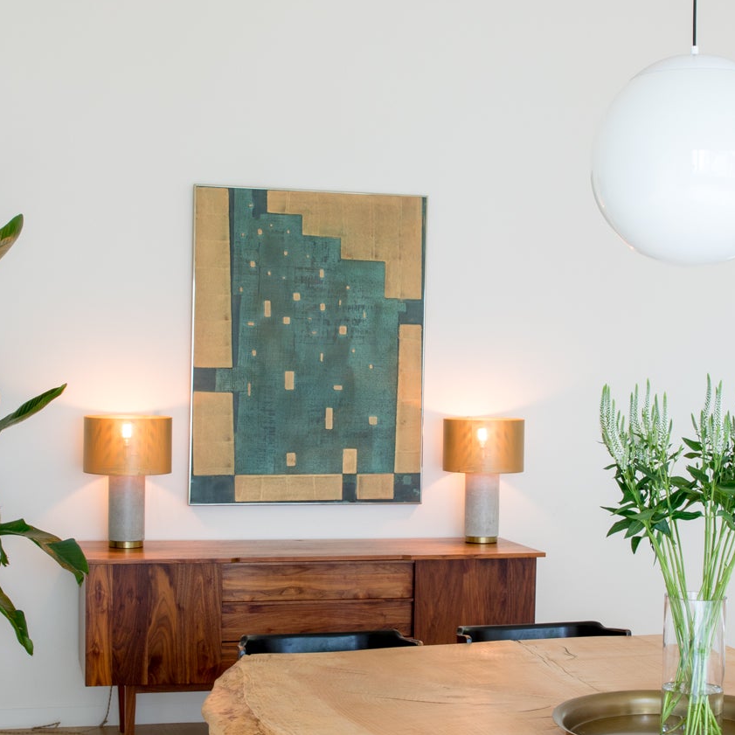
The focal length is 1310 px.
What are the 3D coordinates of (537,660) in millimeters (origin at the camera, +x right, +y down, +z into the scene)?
(427, 738, 3251)

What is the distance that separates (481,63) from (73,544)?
2.70 metres

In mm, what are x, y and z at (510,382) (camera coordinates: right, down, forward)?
(627, 66, 5710)

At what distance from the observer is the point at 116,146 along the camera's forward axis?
17.6ft

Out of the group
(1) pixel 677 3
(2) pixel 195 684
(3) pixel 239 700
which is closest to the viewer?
(3) pixel 239 700

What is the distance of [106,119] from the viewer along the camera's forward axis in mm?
5350

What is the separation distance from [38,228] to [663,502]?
3485 millimetres

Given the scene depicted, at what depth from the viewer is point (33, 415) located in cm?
516

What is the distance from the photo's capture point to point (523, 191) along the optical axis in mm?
5740

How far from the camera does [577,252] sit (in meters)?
5.79

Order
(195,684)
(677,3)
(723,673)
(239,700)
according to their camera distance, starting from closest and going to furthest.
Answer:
(723,673) → (239,700) → (195,684) → (677,3)

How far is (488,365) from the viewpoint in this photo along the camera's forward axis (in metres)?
5.69

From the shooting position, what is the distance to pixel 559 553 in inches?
227

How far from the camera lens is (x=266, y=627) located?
492 centimetres

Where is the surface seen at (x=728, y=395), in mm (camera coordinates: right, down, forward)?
(1624, 125, 5836)

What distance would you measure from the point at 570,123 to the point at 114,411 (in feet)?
7.60

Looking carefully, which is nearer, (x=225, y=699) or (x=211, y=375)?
(x=225, y=699)

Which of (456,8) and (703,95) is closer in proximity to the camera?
(703,95)

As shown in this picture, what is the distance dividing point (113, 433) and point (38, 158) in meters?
1.16

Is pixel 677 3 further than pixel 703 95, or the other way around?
pixel 677 3

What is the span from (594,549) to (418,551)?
1095mm

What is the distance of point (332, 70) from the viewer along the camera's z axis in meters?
5.55

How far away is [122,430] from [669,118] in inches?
118
